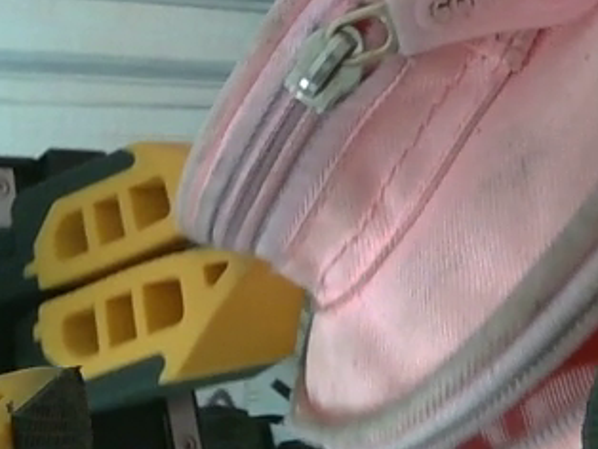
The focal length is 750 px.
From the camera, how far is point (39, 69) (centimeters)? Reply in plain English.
I'd say 65.8 centimetres.
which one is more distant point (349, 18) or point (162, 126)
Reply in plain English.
Point (162, 126) is further.
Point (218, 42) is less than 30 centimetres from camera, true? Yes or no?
No
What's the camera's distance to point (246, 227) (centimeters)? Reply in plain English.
Somewhere near 13.5 centimetres.
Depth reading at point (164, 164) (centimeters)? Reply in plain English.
16.3 centimetres from the camera.
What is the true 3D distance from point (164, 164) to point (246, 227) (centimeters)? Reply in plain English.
Looks like 3.6 centimetres.
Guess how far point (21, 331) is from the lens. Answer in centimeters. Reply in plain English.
Point (21, 331) sits about 18.1 centimetres away.
